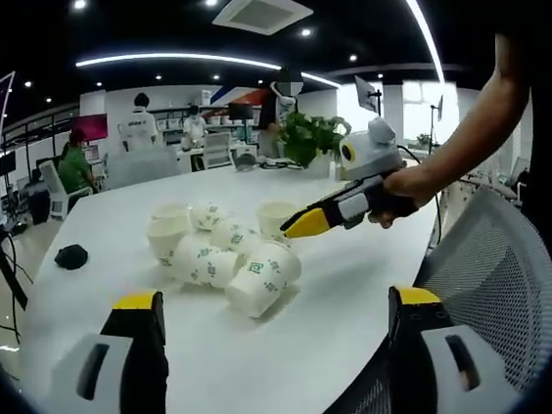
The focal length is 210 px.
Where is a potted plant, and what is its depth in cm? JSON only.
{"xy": [309, 137], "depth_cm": 82.0}
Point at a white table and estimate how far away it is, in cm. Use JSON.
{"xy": [348, 294], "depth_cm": 25.2}
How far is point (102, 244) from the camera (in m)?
0.359
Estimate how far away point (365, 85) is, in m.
1.932
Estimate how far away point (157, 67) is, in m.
3.496
